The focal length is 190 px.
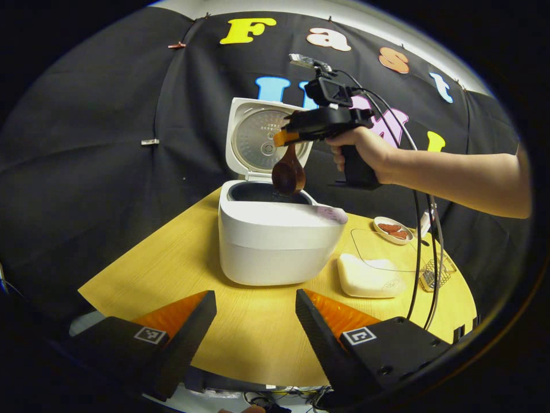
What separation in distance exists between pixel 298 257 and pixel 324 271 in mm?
167

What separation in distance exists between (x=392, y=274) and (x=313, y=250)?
0.191 metres

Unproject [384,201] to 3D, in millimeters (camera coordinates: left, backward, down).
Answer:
(-545, -796, -30)

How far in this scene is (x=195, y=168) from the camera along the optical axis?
2.801ft

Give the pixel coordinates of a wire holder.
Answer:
(437, 274)

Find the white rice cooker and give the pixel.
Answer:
[279,244]

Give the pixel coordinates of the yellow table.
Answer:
(184, 258)

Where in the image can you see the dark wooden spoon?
[288, 172]

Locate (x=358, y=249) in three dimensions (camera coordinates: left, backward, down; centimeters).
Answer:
(-27.4, -53.3, 15.2)

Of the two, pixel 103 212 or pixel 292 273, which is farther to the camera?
pixel 103 212

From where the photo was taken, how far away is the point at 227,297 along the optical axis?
0.294 m

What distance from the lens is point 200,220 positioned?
536 millimetres

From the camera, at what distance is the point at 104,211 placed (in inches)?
21.26

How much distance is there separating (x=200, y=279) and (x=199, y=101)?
881 millimetres

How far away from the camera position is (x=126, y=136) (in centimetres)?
55.3

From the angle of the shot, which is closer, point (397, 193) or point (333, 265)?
point (333, 265)

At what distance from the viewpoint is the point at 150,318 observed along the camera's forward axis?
0.075 meters

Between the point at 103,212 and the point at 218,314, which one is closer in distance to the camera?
the point at 218,314

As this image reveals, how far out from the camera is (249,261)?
287 mm

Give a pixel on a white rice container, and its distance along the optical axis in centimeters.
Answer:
(367, 278), 31.9 centimeters

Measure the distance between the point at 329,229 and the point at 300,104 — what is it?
2.352ft

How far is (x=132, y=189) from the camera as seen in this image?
0.681m
